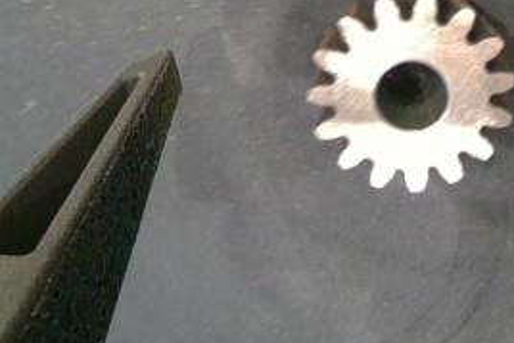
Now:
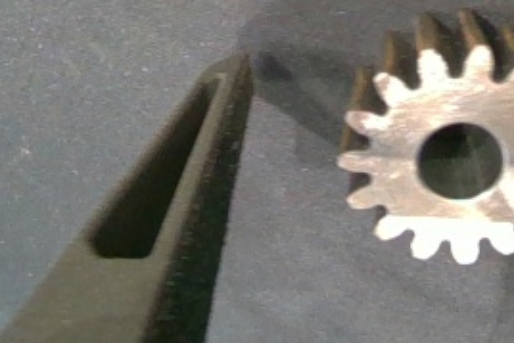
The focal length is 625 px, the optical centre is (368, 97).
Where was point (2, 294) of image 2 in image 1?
hidden
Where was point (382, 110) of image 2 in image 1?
[345, 49]
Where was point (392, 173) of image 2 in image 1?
[353, 106]
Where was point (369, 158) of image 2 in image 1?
[333, 92]
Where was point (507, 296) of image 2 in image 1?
[461, 241]
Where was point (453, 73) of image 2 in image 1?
[404, 18]
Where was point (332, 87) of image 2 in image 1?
[306, 45]
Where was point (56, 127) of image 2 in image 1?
[60, 81]
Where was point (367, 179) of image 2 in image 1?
[332, 112]
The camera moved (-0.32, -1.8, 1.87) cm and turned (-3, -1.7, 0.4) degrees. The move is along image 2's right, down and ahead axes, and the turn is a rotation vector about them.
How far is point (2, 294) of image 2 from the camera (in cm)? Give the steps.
Match in image 1: hidden, so can't triangulate
Estimated depth ≈ 15.2 cm
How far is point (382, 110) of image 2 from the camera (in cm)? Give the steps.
Match in image 1: (345, 49)
Lens distortion: small
With the camera's turn undone = (345, 49) rotated by (3, 1.7, -0.4) degrees = (363, 16)
Shift in y = 16 - 110 = -94 px
Pixels from centre = 16 - 97 = -81 px
Depth = (focal length · move down - pixels from centre · move ahead) / shift = (625 · (-1.8) - (-81) · 1.87) / (-94) = (-1125 - (-151.47)) / (-94) = -973.53 / (-94) = 10.4 cm
